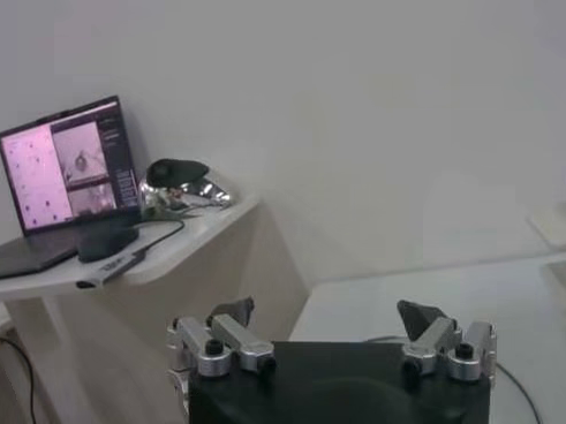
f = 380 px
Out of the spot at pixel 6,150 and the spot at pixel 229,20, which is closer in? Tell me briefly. The spot at pixel 229,20 is nearer.
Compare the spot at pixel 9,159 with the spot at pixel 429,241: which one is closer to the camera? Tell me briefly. It's the spot at pixel 429,241.
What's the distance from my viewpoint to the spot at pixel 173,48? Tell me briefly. Maybe 751 mm.
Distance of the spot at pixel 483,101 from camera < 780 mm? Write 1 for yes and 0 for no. 1
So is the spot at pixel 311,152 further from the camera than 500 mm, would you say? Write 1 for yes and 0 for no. 1
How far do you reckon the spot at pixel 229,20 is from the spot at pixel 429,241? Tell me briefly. Roughly 547 mm in a straight line.
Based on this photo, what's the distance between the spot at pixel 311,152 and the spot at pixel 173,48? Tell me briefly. I'd say 334 mm.
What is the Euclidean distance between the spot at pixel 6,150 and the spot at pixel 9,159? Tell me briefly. 22 mm or so.
